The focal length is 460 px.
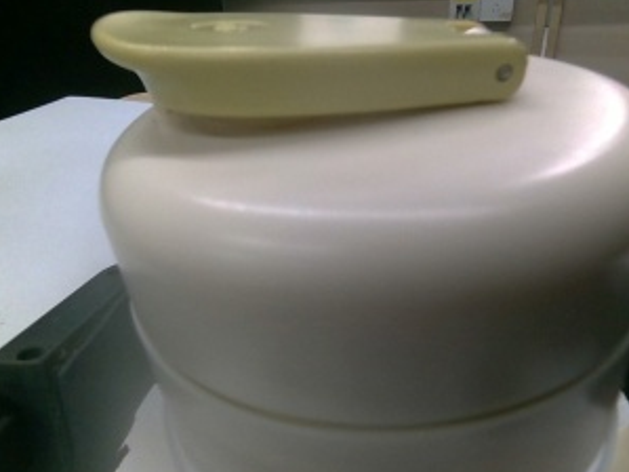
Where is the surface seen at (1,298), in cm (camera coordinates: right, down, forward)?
(-15.5, 3.1, 23.4)

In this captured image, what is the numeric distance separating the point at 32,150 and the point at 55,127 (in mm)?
60

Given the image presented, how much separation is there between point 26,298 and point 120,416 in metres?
0.194

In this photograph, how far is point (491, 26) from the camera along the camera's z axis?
126.4cm

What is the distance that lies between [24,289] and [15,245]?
54mm

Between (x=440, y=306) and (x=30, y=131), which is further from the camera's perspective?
(x=30, y=131)

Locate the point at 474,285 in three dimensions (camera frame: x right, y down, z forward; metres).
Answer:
(0.015, 0.005, 0.042)

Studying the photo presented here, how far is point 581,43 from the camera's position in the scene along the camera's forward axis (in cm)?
121.9

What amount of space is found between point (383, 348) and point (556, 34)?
1477mm

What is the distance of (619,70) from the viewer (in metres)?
1.206

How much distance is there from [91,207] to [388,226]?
307 millimetres

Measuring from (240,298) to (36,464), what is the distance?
0.038m

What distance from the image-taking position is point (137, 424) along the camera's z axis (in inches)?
6.31

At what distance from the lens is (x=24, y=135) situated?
0.457m

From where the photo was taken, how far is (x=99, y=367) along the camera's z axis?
2.63 inches

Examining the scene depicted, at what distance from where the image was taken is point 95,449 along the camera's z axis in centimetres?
6.6

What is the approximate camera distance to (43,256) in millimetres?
264

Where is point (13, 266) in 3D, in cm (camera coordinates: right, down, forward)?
(-16.4, 1.7, 25.7)

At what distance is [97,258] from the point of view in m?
0.254

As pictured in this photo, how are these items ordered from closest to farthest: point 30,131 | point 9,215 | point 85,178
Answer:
1. point 9,215
2. point 85,178
3. point 30,131

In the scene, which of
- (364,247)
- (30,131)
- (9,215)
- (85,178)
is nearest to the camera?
(364,247)

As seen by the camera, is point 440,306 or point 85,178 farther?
point 85,178

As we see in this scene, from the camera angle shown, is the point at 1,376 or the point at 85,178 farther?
the point at 85,178
